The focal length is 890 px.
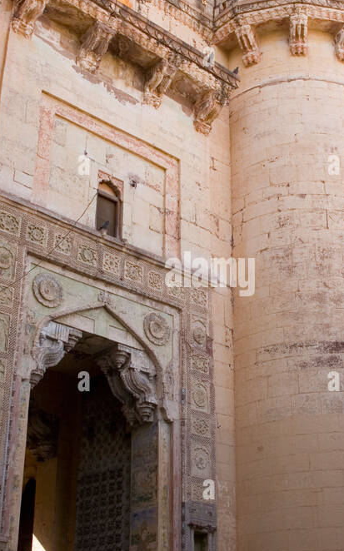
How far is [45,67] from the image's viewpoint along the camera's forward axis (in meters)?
12.5

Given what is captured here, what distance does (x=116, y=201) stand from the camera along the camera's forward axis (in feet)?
41.5

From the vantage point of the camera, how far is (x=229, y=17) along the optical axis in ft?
51.3

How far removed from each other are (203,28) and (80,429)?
7344 millimetres

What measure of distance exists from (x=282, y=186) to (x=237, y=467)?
14.7 feet

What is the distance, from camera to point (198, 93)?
14.4m

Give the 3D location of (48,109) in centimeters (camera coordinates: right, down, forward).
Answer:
(-167, -225, 1225)

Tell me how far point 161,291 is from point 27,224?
2295mm

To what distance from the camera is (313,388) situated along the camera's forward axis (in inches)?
488

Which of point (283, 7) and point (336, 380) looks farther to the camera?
point (283, 7)

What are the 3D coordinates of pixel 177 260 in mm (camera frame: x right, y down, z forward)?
(89, -222, 12990)

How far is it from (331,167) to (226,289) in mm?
2610

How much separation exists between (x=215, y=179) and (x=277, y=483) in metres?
5.12

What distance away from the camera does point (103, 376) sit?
13.4 m

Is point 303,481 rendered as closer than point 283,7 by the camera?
Yes

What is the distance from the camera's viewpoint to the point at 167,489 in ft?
37.4

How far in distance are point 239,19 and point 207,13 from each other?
824 millimetres

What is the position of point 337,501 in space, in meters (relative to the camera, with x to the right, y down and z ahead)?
(2.21, 3.02, 11.66)

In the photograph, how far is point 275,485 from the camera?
39.5 ft

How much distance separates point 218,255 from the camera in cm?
1387

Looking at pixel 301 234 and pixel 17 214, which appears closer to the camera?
pixel 17 214
